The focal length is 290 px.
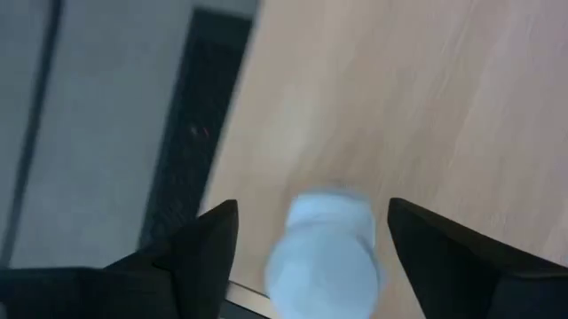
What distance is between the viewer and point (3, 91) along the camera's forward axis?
1.058 m

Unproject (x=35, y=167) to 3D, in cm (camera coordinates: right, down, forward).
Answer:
(-90.2, 1.8, 101.9)

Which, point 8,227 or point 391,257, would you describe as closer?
point 391,257

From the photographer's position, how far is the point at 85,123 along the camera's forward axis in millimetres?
969

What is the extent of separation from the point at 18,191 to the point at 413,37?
1372mm

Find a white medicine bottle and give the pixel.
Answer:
(325, 257)

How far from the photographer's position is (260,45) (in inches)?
7.17

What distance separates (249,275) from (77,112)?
1.076m

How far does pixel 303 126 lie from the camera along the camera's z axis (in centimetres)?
18.0

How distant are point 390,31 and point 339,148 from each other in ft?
0.245

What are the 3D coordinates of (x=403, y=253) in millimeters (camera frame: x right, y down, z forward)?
(38, 30, 94)

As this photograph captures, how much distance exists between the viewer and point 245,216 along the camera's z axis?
0.622ft

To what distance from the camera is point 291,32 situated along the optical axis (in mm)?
179

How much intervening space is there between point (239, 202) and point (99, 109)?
990 millimetres

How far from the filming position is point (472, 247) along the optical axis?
2.59 inches

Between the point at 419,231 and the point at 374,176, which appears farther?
the point at 374,176

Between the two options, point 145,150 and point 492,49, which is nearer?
point 492,49

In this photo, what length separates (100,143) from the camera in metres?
0.956
